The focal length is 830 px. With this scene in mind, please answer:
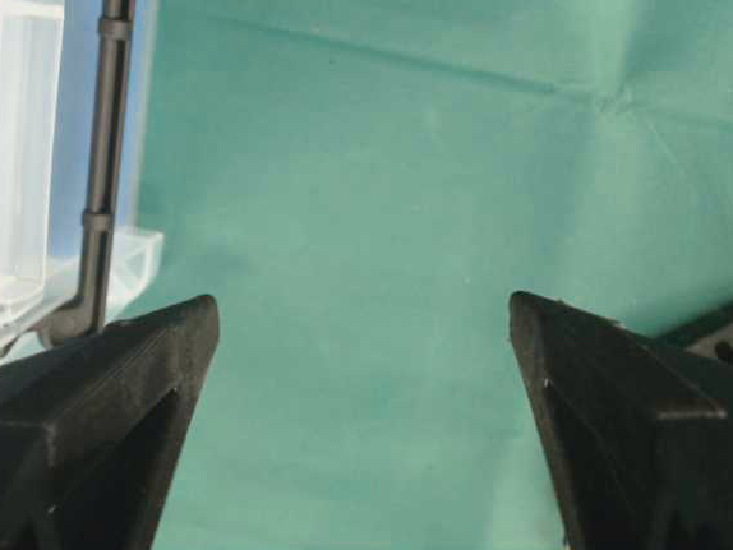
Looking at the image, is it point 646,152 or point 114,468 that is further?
point 646,152

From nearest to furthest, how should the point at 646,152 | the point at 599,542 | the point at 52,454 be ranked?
1. the point at 52,454
2. the point at 599,542
3. the point at 646,152

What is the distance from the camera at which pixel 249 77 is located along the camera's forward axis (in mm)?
347

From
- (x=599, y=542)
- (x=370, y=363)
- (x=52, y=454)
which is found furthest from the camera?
(x=370, y=363)

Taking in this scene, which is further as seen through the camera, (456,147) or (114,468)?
(456,147)

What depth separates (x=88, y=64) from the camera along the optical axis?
0.25 m

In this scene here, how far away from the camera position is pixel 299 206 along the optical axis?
14.19 inches

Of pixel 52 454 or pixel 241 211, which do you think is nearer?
pixel 52 454

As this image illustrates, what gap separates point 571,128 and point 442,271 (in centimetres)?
8.0

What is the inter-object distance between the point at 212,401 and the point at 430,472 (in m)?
0.11

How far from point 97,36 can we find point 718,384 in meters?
0.21

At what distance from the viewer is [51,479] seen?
0.09 m

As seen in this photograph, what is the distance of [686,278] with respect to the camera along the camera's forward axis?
0.35 metres

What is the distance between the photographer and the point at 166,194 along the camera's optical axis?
36.4cm

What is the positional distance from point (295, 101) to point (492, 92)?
0.267 ft

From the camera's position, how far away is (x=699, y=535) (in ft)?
0.29

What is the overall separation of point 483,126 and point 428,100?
0.083 ft

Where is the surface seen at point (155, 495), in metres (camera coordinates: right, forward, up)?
(-0.033, 0.127, -0.034)

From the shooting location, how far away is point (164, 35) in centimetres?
34.5

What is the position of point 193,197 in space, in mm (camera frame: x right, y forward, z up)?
(-76, 364, 34)

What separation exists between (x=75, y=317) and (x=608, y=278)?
216 mm

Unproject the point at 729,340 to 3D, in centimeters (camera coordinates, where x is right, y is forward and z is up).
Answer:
(14.8, 33.8, -2.7)

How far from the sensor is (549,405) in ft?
0.46
